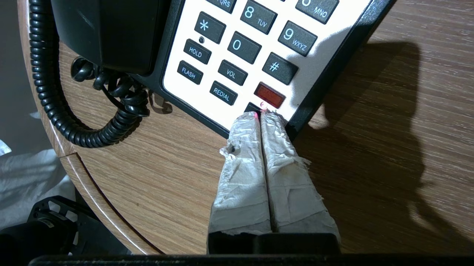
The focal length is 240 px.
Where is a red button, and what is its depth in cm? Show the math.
Position in the image: (270, 95)
Edges: (257, 87), (282, 103)
Size in pixels = √((282 − 257)² + (103 − 87)²) = 30 px
Real size ≈ 1.4 cm
Distance = focal length × real size / size in pixels = 240 × 1.4 / 30 = 11.2 cm
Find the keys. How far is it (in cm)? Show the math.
Position in the image: (242, 48)
Edges: (231, 40), (256, 55)
Size in pixels = √((256 − 231)² + (55 − 40)²) = 29 px
Real size ≈ 1.4 cm
Distance = focal length × real size / size in pixels = 240 × 1.4 / 29 = 11.6 cm
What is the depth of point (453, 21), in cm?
10.2
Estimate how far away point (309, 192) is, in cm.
8.1
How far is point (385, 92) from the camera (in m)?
0.118
